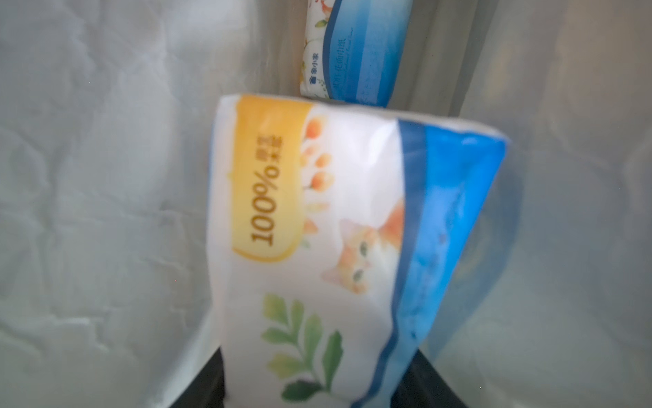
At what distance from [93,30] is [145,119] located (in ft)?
0.071

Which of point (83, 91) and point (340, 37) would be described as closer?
point (83, 91)

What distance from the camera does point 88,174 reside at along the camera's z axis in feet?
0.203

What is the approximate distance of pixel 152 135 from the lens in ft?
0.235

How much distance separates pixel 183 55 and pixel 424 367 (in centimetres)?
12.0

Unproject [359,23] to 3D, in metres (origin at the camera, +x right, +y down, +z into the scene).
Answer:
(0.022, -0.114, 0.155)

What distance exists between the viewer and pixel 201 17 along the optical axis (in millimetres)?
78

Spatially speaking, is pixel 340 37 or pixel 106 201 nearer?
pixel 106 201

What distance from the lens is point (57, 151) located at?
2.19 inches

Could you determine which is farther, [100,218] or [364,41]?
[364,41]

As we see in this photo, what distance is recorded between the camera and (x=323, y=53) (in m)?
0.166

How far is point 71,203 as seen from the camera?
60mm

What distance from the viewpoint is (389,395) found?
0.204ft

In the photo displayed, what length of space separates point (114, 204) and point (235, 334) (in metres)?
0.051

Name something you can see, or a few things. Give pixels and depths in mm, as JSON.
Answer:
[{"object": "canvas bag", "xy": [103, 175], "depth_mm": 64}]

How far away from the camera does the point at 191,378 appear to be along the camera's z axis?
0.099 meters

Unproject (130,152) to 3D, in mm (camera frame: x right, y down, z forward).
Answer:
(-59, -15, 68)
